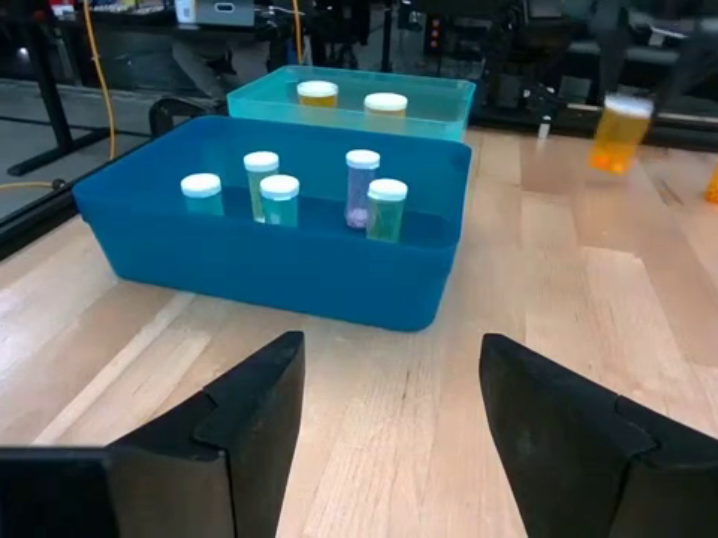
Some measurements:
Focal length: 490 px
Pixel (232, 383) has a depth from the camera of 8 cm.
Comparing the white cap at (628, 106) and pixel (608, 299), the smaller distance from the camera belongs to pixel (608, 299).
The camera depth at pixel (657, 283) is 38 cm.
Along the camera's viewing axis, pixel (715, 160) is 60 cm out.
Measured from the camera, pixel (114, 339) is 30 cm away.
Measured in 3D, the distance from pixel (114, 339) to the white cap at (628, 106) is 50 cm.
Comparing pixel (697, 345) with pixel (633, 423), the object at greater depth is pixel (697, 345).
